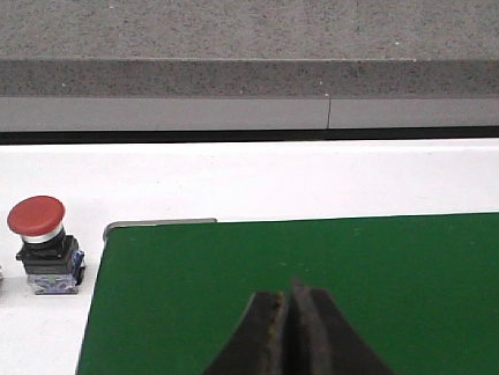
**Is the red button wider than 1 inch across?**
yep

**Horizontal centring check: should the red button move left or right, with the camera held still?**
right

